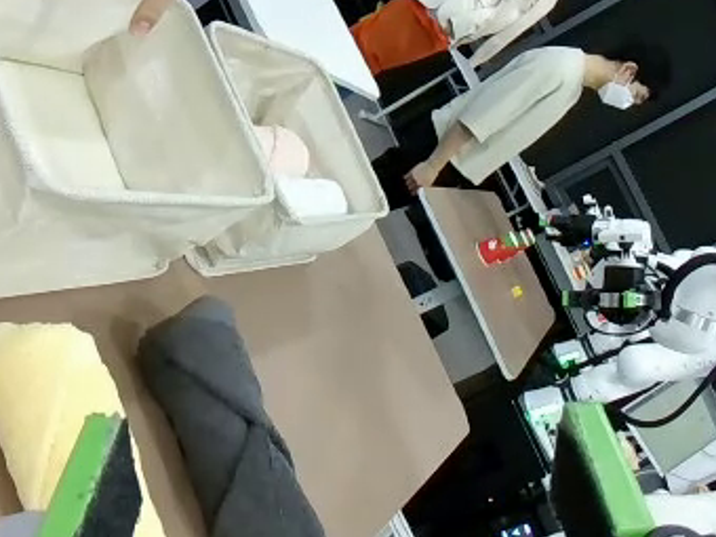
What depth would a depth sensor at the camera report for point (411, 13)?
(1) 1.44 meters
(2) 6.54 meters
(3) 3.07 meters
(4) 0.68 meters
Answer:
3
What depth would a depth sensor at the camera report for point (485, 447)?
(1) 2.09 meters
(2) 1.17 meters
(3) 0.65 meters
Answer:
1
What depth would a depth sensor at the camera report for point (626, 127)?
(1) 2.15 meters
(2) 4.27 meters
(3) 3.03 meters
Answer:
2
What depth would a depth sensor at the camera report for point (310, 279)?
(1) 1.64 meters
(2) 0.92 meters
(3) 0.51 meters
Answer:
2
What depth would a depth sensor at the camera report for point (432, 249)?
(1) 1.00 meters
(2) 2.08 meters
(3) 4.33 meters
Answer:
2
